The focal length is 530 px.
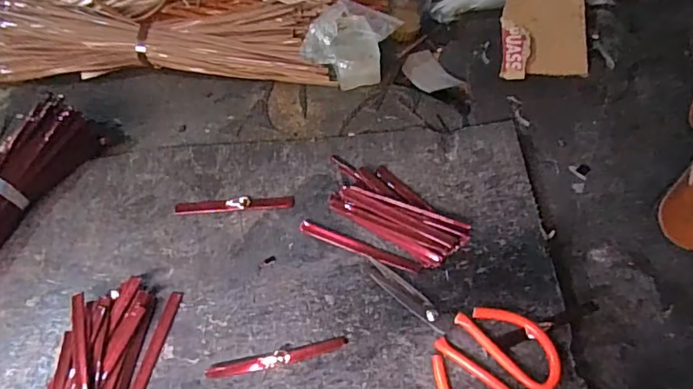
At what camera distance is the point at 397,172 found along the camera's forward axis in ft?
2.106

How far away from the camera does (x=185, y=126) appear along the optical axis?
71.9 centimetres

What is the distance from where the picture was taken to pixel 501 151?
0.642 metres

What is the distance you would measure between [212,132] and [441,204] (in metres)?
0.318

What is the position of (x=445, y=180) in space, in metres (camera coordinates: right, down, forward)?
(0.119, -0.016, 0.632)

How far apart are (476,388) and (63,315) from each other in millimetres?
445

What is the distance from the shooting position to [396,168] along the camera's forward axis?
644 mm

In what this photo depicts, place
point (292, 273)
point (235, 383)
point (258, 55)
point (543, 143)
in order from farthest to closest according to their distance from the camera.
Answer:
1. point (258, 55)
2. point (543, 143)
3. point (292, 273)
4. point (235, 383)

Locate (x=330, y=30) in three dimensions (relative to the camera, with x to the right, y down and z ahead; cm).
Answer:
(-2.2, -23.3, 75.0)

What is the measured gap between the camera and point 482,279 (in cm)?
57.2

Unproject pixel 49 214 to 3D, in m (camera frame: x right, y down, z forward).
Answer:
(-0.363, 0.025, 0.641)

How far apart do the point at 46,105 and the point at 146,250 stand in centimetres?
22.8

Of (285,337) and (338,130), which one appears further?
(338,130)

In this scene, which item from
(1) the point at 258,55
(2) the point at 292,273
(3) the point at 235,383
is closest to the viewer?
(3) the point at 235,383

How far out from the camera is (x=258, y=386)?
1.746 ft

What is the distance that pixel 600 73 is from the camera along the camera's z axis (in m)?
0.736

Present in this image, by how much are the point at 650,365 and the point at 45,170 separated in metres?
0.726

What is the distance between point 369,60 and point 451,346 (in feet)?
1.305

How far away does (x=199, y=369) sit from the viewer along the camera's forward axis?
544 mm

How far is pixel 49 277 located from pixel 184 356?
192mm

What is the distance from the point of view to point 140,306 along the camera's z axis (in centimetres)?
55.8

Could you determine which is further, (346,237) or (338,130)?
(338,130)
